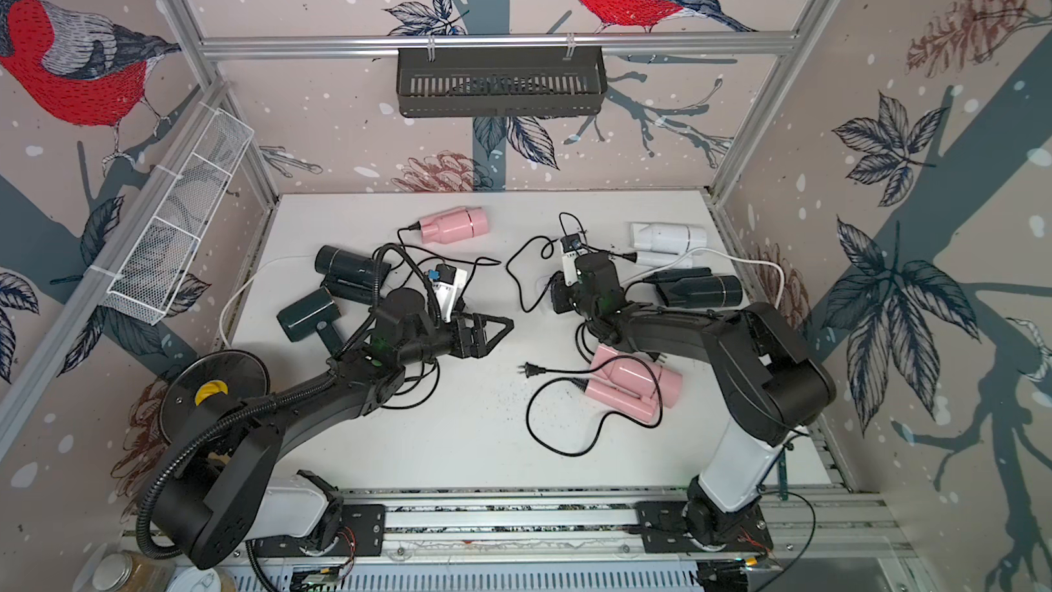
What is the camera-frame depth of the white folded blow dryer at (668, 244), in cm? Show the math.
Real size ≈ 16.7 cm
Edges: (630, 244), (707, 244)
Size in pixels = 707 − 630 = 77 px
Focal length ≈ 470 px
Distance = focal length × real size / size in pixels = 470 × 16.7 / 77 = 101.9 cm
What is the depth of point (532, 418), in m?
0.863
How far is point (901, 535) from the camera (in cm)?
74.5
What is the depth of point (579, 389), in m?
0.891
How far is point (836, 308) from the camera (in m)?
0.846
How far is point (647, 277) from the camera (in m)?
1.047
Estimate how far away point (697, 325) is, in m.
0.567
